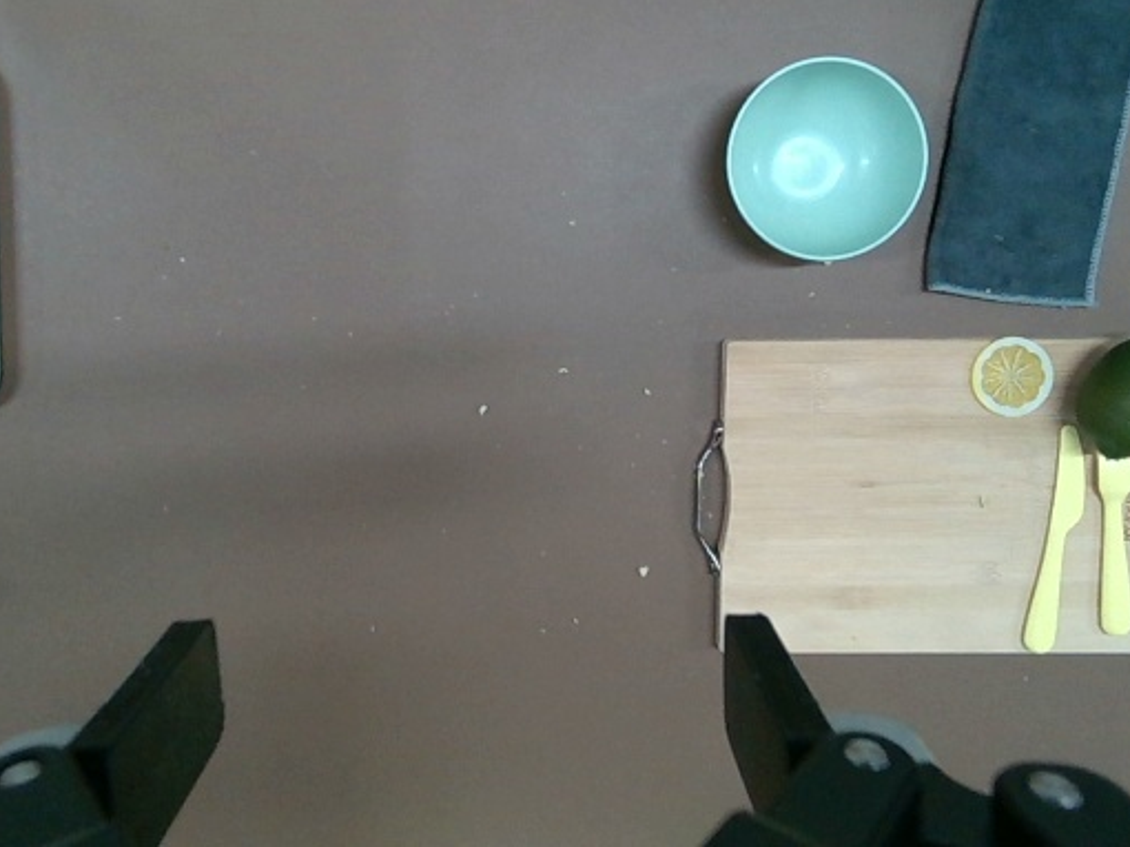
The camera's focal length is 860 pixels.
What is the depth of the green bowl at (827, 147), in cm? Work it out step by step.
True size ≈ 13.1 cm
Opposite edges: (755, 230), (898, 87)
Size in pixels = √((898 - 755)² + (230 - 87)²) = 202 px
Depth = focal length · true size / size in pixels = 860 · 13.1 / 202 = 55.8 cm
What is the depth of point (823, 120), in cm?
59.6
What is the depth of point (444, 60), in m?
0.614
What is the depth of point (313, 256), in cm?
62.9
